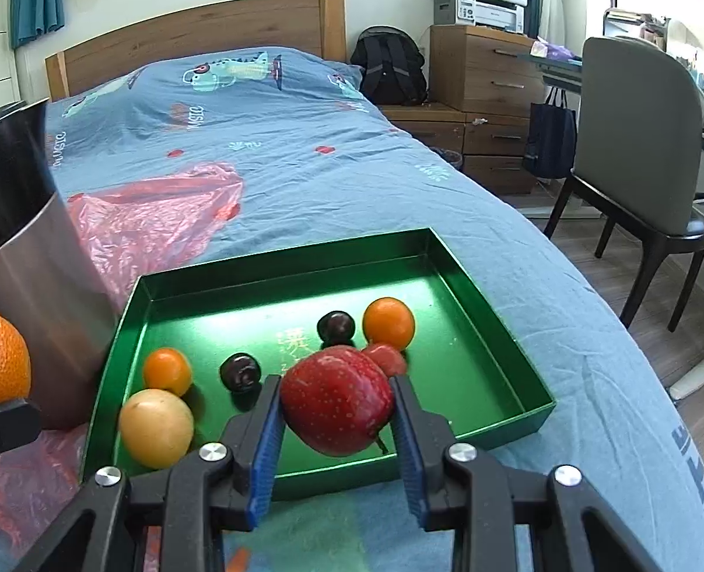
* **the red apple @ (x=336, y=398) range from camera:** 9.8 cm
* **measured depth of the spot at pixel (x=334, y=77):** 121.6 cm
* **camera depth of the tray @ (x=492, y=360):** 25.5 cm
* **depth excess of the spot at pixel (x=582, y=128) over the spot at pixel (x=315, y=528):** 62.3 cm
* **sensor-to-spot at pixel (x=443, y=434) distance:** 8.6 cm
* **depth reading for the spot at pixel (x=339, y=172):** 57.1 cm
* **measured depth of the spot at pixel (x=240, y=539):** 15.7 cm
